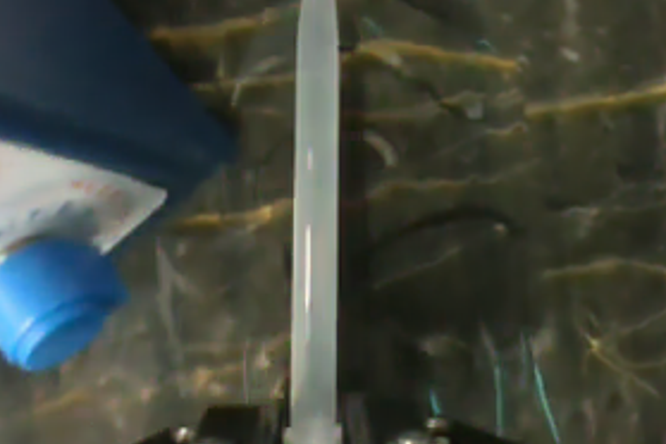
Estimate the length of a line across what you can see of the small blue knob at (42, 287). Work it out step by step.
True size: about 2.2 cm
Opposite edges: (17, 248), (83, 348)
Apparent size = sqrt((83 - 17)^2 + (348 - 248)^2) = 120 px
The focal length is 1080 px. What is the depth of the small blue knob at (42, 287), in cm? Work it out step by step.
Depth = focal length * true size / apparent size = 1080 * 2.2 / 120 = 19.8 cm
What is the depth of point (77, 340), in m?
0.193
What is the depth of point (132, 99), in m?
0.212
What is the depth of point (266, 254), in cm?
26.6
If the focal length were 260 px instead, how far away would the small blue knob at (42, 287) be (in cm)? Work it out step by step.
Depth = focal length * true size / apparent size = 260 * 2.2 / 120 = 4.8 cm
